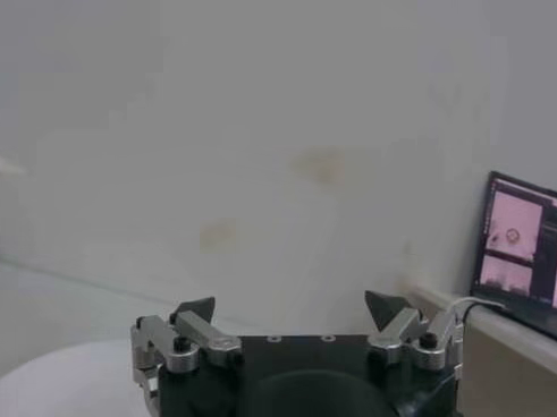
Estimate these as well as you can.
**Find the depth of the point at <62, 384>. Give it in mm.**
Somewhere near 346 mm.

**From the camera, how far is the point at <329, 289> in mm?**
Approximately 710 mm.

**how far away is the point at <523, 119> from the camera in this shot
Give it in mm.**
751 mm, roughly.

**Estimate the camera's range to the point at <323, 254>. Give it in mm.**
Roughly 704 mm from the viewpoint.

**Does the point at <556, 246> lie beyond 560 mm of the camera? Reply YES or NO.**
YES.

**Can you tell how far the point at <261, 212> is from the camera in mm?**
Maybe 683 mm.

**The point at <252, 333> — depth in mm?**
650 mm, roughly.

